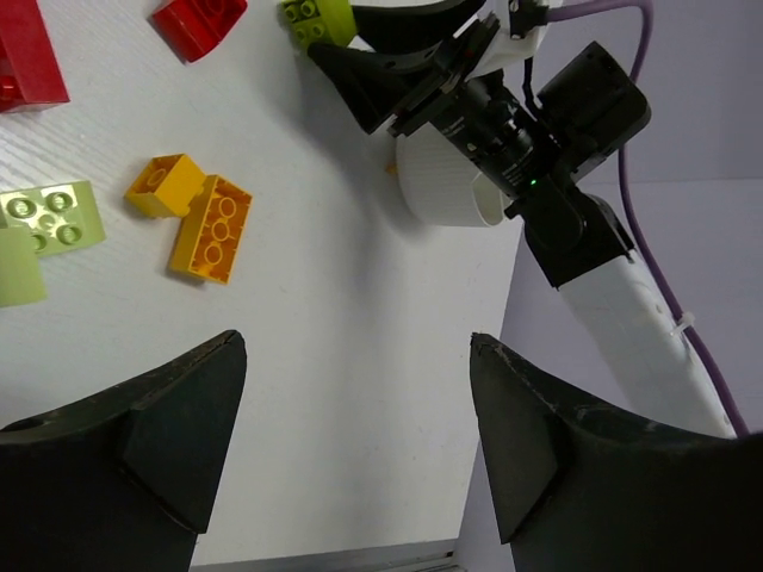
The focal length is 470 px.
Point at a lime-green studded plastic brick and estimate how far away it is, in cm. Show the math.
Location: (60, 215)
Edge pixels: (46, 187), (55, 253)
Size in the image = √((55 − 46)² + (253 − 187)²) = 67 px
Actual size ≈ 3.1 cm
Depth = focal length × actual size ÷ size in the image = 470 × 3.1 ÷ 67 = 21.7 cm
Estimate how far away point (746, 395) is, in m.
0.685
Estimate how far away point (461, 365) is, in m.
0.705
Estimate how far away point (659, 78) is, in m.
0.662
